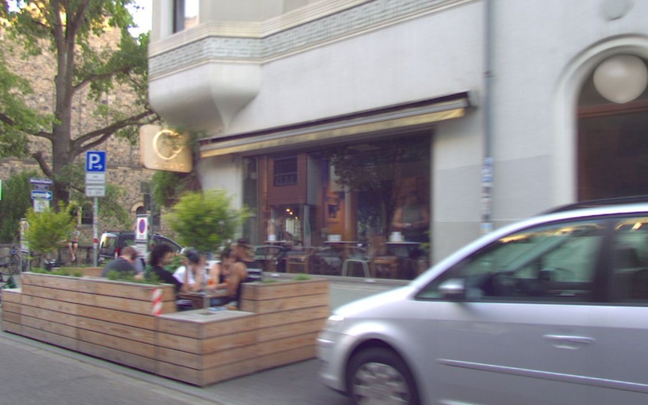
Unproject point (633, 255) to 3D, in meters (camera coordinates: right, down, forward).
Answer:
(1.68, 0.28, 3.11)

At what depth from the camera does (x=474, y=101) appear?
8042 millimetres

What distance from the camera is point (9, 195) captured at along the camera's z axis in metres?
36.0

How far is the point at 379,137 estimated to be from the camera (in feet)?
31.5

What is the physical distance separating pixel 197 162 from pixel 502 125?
6.68m

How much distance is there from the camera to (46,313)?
24.3 ft

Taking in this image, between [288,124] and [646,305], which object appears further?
[288,124]

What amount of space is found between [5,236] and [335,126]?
33149 mm

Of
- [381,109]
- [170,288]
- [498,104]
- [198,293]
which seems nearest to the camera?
[170,288]

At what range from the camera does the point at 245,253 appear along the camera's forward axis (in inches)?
254

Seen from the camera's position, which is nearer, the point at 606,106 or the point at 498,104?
the point at 606,106

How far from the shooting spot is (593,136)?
289 inches

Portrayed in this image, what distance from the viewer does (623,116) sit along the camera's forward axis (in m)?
7.11

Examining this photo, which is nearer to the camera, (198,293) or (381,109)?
(198,293)

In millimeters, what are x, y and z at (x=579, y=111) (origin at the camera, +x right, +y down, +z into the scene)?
(3272, -1127, 7378)

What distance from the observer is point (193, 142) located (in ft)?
38.6

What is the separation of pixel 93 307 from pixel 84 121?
123 feet

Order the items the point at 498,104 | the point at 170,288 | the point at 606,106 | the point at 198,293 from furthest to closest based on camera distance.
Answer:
the point at 498,104, the point at 606,106, the point at 198,293, the point at 170,288

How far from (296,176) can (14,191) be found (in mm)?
27302

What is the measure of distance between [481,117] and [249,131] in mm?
4505

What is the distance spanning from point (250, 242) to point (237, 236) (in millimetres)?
633

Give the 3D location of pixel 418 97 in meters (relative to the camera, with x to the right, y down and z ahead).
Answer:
(1.38, -1.49, 8.40)

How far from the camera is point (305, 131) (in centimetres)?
971
